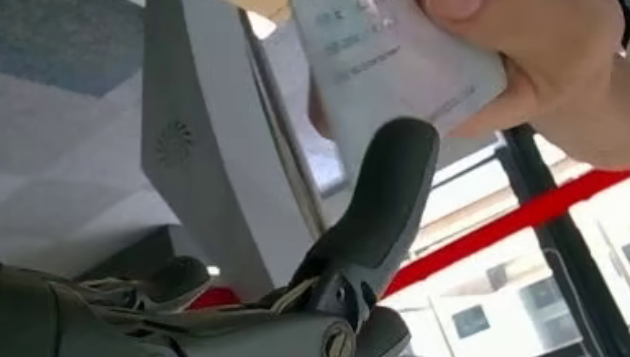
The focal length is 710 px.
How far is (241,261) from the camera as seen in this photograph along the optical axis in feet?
4.14

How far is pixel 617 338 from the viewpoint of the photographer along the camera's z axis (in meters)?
3.42

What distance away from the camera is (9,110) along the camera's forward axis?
2.00 metres

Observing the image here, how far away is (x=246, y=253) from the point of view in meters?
1.26
